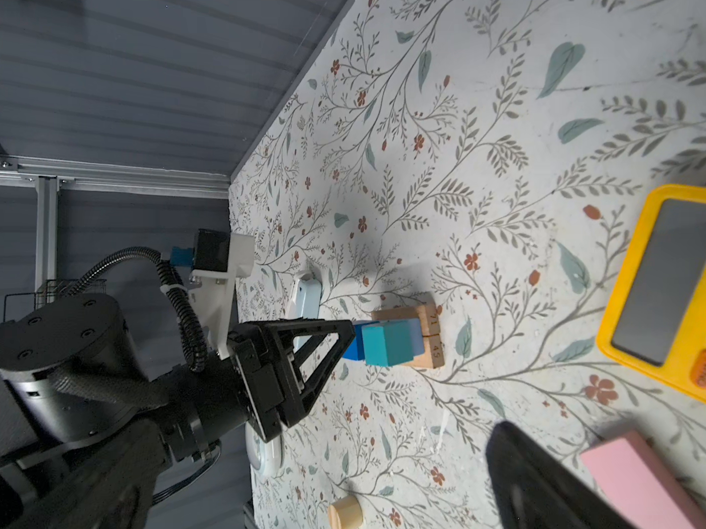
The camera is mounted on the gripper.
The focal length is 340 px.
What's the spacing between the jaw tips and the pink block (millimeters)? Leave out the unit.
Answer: 187
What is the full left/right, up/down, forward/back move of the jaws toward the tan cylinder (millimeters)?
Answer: 25 right, 342 down and 158 forward
